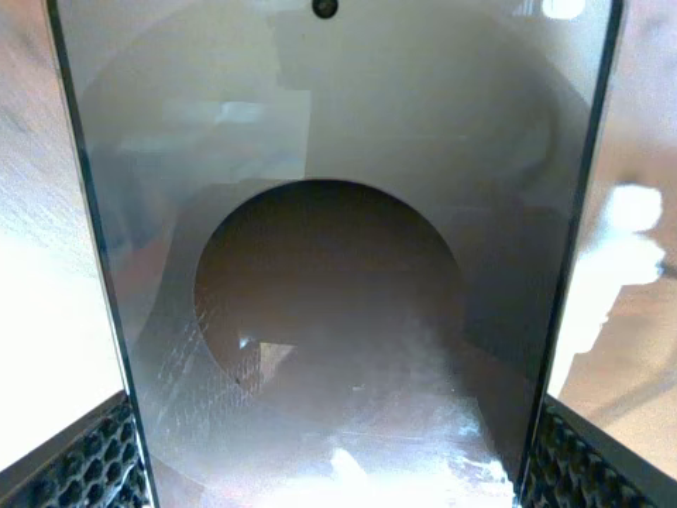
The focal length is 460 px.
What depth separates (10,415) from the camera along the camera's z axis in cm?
20.6

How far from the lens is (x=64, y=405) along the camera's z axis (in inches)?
8.63

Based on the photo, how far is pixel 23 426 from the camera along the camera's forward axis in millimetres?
211

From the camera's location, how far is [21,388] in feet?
0.671

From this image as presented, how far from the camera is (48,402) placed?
0.703ft

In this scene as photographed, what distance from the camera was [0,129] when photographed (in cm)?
16.8

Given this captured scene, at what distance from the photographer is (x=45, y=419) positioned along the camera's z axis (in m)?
0.216
